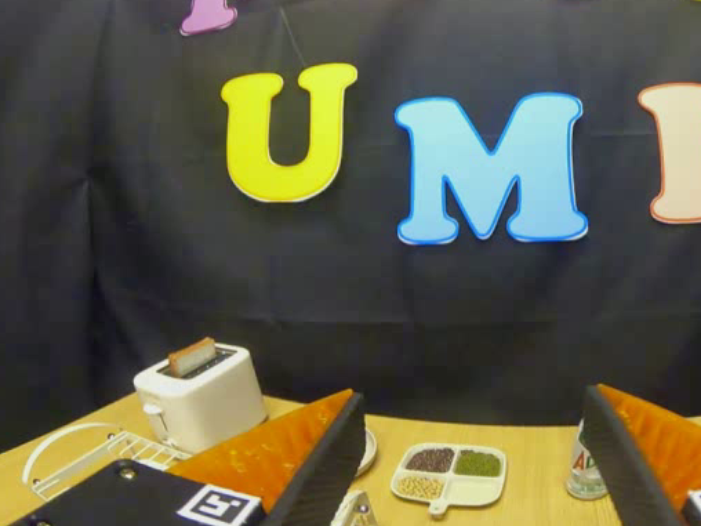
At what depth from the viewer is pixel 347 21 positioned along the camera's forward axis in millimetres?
774

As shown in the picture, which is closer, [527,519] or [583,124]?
[527,519]

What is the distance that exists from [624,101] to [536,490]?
746 millimetres

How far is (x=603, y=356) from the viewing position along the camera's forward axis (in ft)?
2.396

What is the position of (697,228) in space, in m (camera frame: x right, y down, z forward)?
(0.604, -0.058, 0.625)

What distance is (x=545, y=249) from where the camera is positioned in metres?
0.733

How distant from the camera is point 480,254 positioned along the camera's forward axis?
774 millimetres

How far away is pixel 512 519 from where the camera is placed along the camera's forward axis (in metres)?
0.468

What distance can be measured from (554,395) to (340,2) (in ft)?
3.258

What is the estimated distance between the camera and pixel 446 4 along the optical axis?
2.312ft

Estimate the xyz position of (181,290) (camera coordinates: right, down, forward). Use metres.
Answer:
(-0.401, 0.080, 1.009)

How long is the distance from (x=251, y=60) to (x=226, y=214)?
0.372 m

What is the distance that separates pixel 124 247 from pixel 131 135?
0.305 meters

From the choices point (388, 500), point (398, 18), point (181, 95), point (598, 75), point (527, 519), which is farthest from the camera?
point (181, 95)

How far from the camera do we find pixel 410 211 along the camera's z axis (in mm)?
801

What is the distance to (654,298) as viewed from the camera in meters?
0.677

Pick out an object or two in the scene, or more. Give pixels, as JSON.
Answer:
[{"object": "can", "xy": [588, 467]}]
